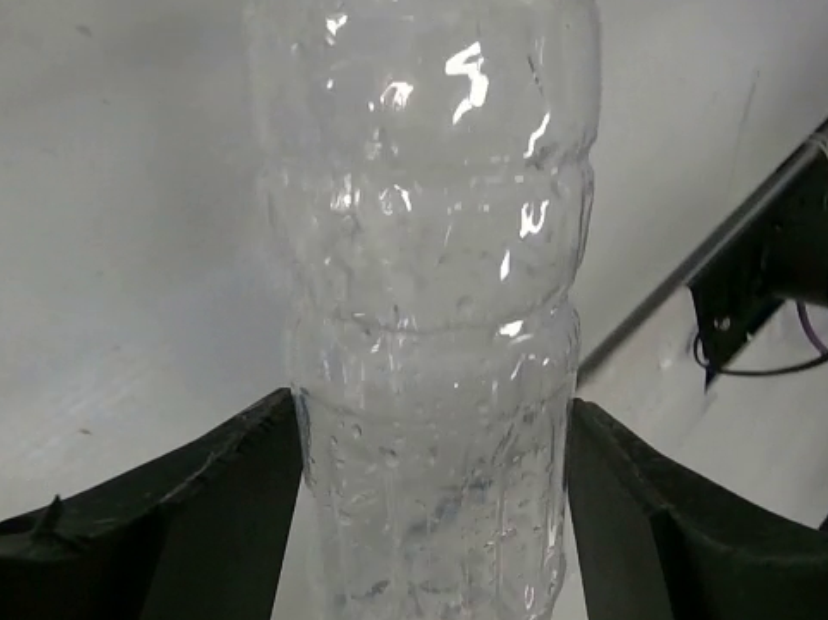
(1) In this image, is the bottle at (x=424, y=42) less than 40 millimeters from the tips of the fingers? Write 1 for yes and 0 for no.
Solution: 0
